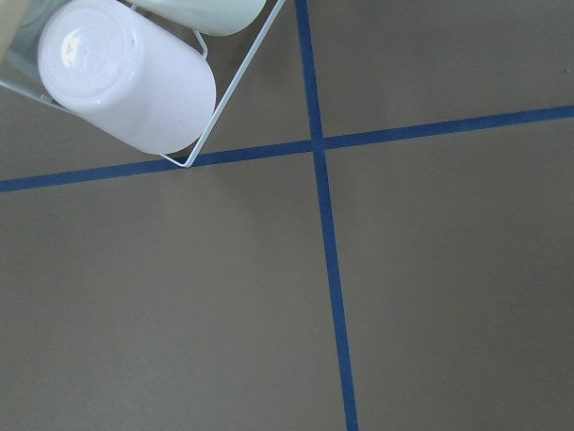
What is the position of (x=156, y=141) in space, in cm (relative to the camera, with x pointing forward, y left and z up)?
(26.4, 7.8, 4.4)

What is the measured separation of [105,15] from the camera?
0.680 ft

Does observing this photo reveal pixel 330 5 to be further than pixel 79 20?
Yes

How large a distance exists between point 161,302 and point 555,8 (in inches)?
16.05

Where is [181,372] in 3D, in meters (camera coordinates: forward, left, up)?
(0.381, 0.092, -0.137)

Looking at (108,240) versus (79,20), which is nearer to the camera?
(79,20)

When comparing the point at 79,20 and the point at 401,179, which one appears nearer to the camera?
the point at 79,20

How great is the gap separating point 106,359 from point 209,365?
3.63 inches

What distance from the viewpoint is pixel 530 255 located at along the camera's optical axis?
36.3 centimetres

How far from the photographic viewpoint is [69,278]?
0.383 meters

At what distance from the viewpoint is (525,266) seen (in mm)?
364

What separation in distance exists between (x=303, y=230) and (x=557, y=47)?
25.4 centimetres

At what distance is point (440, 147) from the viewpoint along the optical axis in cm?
36.3

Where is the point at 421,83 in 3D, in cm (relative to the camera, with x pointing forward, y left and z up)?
(36.2, -11.1, 10.9)

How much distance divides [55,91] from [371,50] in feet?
0.816

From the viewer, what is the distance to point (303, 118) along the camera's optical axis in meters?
0.367

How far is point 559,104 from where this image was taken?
0.357 meters

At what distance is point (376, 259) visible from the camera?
36.9 cm

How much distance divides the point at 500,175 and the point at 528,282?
0.091 meters

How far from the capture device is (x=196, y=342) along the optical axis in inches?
14.94

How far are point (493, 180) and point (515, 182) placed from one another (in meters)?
0.018
